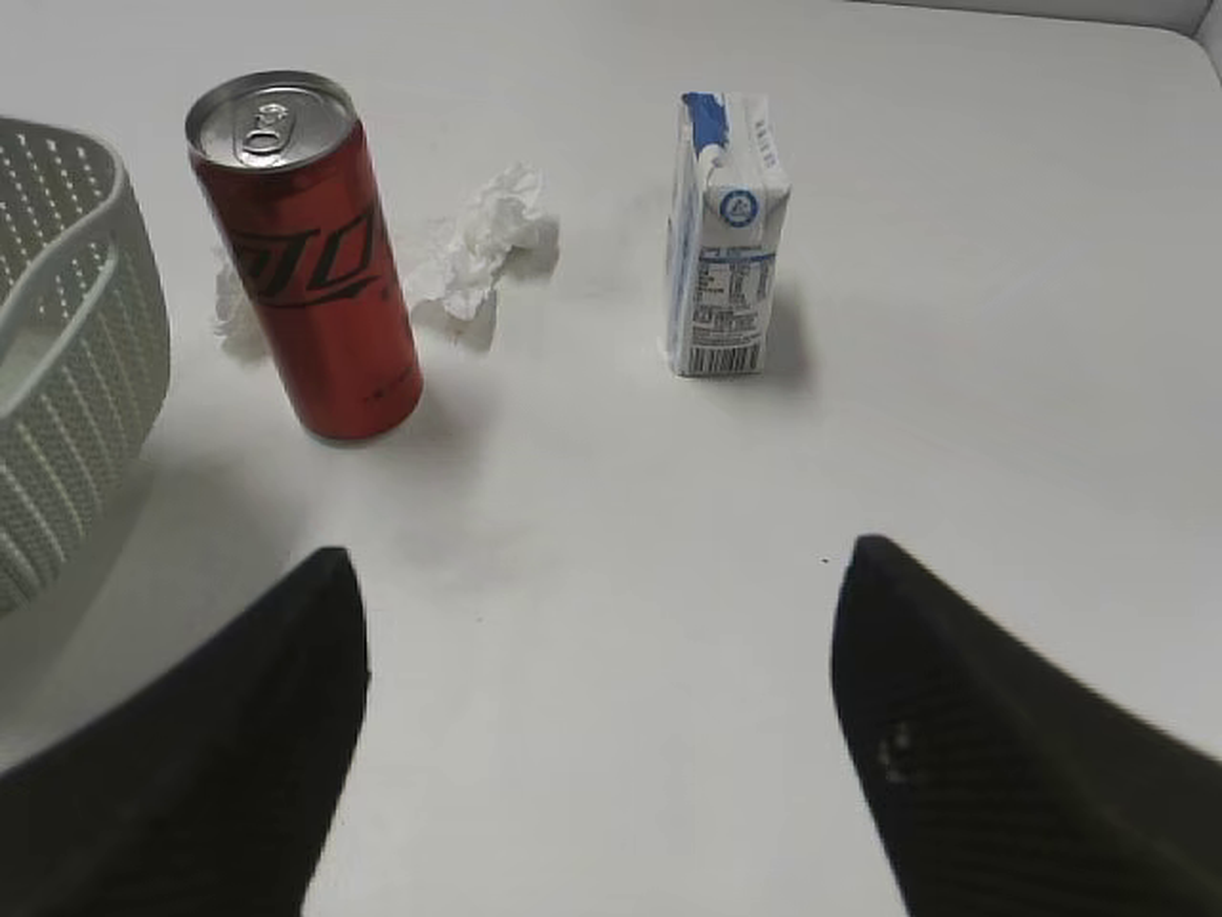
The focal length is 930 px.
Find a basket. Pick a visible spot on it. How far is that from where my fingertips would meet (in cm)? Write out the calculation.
Where the fingertips would meet: pixel (606, 620), depth ≈ 12.1 cm
Basket: pixel (83, 339), depth ≈ 27.8 cm
Forward = object depth − fingertip depth = 27.8 − 12.1 = 15.7 cm
Right of the fingertips ≈ -15.6 cm
Down from the fingertips ≈ -5.0 cm
Straight-line distance = √(forward² + right² + down²) = √(15.7² + (-15.6)² + (-5.0)²) = 22.7 cm
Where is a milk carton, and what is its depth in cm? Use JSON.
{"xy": [732, 182], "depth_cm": 34.3}
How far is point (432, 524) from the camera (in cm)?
37.0
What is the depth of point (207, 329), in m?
0.434
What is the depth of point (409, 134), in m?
0.531
